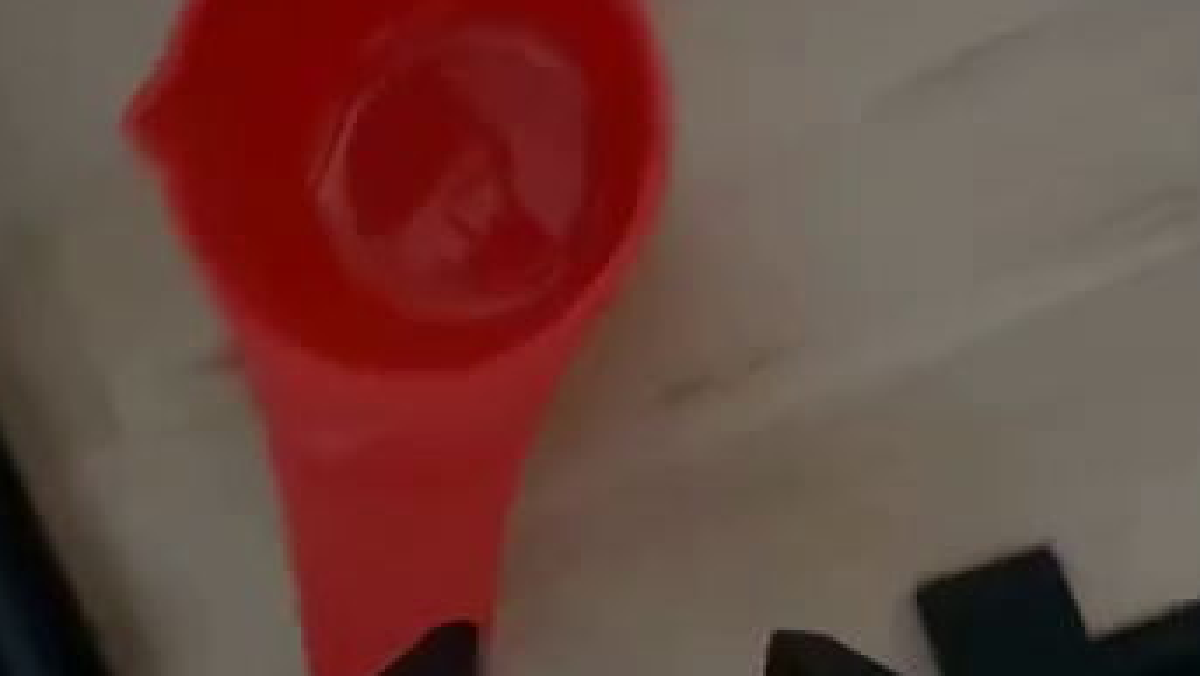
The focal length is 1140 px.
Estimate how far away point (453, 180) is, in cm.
20.5
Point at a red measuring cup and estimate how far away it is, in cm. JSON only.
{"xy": [397, 117], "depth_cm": 20.3}
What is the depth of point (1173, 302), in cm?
19.3
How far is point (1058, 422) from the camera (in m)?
0.20
